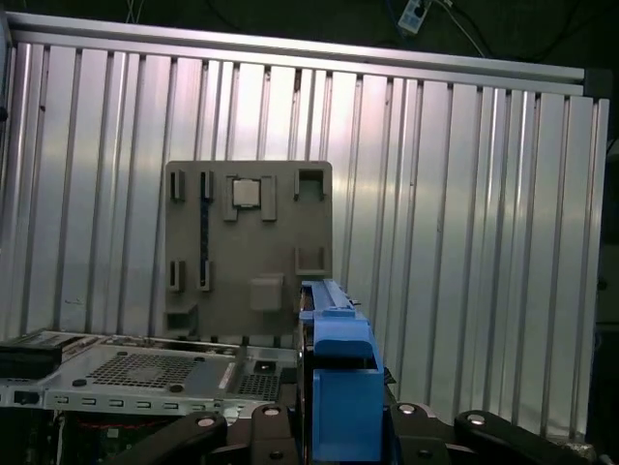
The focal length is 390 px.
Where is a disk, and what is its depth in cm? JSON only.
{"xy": [338, 379], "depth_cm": 11.4}
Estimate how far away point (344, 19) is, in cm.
134.1
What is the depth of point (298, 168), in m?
0.449
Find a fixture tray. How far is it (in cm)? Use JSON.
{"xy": [249, 246], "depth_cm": 48.0}
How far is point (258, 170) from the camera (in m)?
0.481
